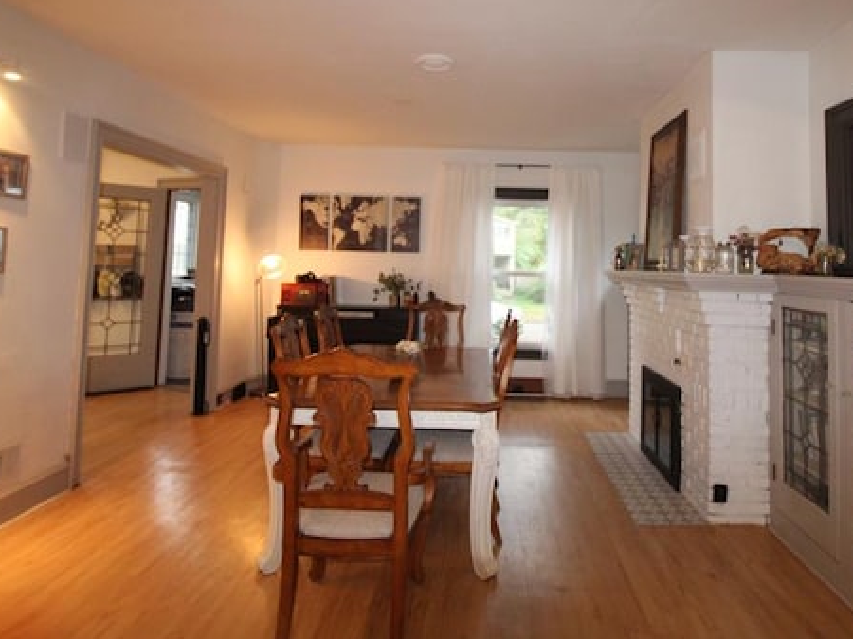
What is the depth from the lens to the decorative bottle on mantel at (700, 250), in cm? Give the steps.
Edge pixels: (701, 227), (701, 273)
True size across the line of sight ~ 24.9 cm
Apparent size = 273 - 227 = 46 px
Focal length ~ 530 px
Depth = focal length * true size / apparent size = 530 * 24.9 / 46 = 286.9 cm
